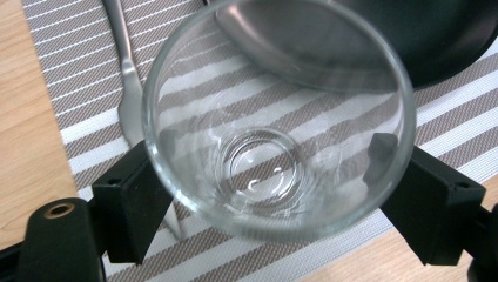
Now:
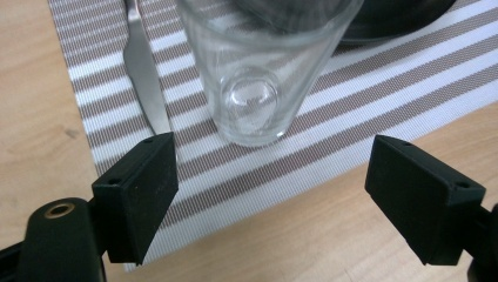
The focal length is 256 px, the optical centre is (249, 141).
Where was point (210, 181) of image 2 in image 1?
[218, 258]
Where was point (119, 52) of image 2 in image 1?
[114, 109]
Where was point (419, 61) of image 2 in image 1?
[451, 104]
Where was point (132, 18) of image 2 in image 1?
[126, 69]
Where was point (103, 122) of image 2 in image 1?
hidden
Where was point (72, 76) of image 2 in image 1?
[65, 140]
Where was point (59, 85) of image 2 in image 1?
[52, 150]
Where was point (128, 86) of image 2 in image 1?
[124, 149]
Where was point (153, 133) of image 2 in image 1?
hidden
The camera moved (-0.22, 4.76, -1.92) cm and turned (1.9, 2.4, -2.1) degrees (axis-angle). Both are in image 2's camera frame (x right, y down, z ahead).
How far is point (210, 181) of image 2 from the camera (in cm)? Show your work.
Same point in image 1: (218, 258)
Lens distortion: small
Corrected for the turn = (218, 258) rotated by (-1.9, -2.4, 2.1) degrees = (202, 268)
Parallax in y = 268 − 181 = 87 px
Pixels from centre = 268 − 141 = 127 px
Depth = (focal length × move down − pixels from centre × move ahead) / parallax = (256 × 4.76 − 127 × (-1.92)) / 87 = (1218.56 − (-243.84)) / 87 = 1462.4 / 87 = 16.8 cm
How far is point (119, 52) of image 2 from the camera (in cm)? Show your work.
Same point in image 1: (114, 109)
Lens distortion: small
Corrected for the turn = (114, 109) rotated by (-1.9, -2.4, 2.1) degrees = (102, 112)
Parallax in y = 112 − 52 = 60 px
Pixels from centre = 112 − 141 = -29 px
Depth = (focal length × move down − pixels from centre × move ahead) / parallax = (256 × 4.76 − (-29) × (-1.92)) / 60 = (1218.56 − 55.68) / 60 = 1162.88 / 60 = 19.4 cm
